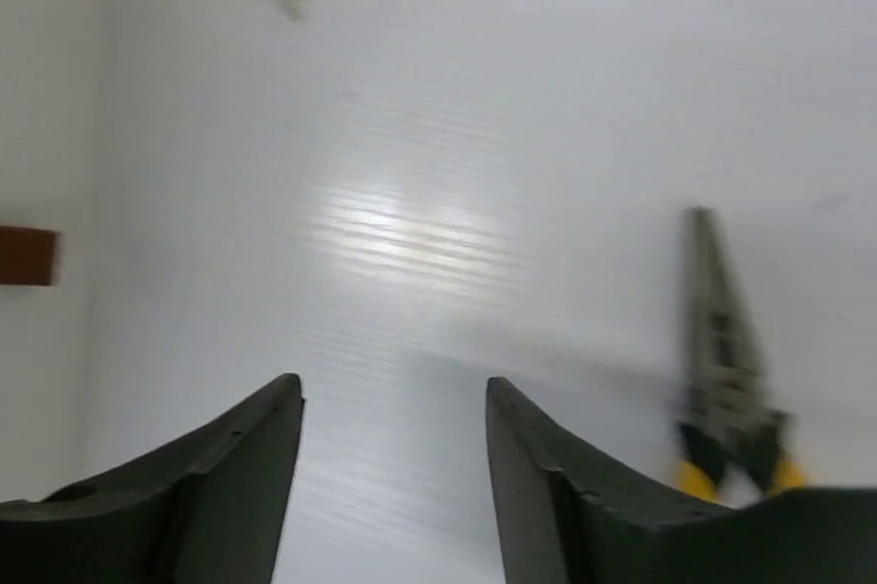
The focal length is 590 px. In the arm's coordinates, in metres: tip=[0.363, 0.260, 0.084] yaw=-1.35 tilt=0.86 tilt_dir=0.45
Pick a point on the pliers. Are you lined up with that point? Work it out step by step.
Pliers: pixel (730, 427)
Going straight down, the gripper lands at: (446, 360)
Error right in the picture ~ 0.094 m
Error up in the picture ~ -0.018 m
Picture right, in the arm's axes = (cos(yaw), sin(yaw)) = (cos(-1.35), sin(-1.35)) = (0.219, -0.976)
Picture up, in the arm's axes = (-sin(yaw), cos(yaw)) = (0.976, 0.219)
Move = error right * picture right + error up * picture up = 0.094 * (0.219, -0.976) + (-0.018) * (0.976, 0.219) = (0.003, -0.096) m
Target = tip + move = (0.363, 0.260) + (0.003, -0.096) = (0.366, 0.164) m
Length of the move = sqrt(0.003**2 + (-0.096)**2) = 0.096 m
Lined up (within 0.02 m)? 0.096 >= 0.02, so no
